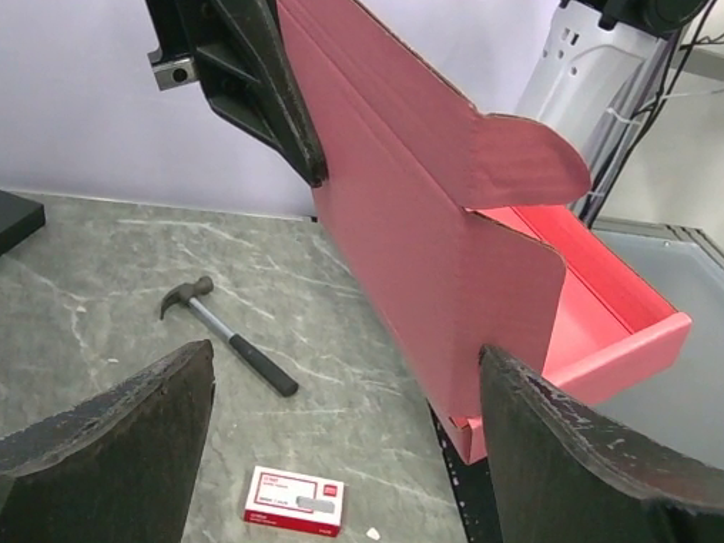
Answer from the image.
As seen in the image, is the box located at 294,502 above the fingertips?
no
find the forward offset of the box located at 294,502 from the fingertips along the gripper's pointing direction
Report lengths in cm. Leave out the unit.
7.5
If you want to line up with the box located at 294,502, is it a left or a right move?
left
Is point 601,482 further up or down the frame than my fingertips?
down
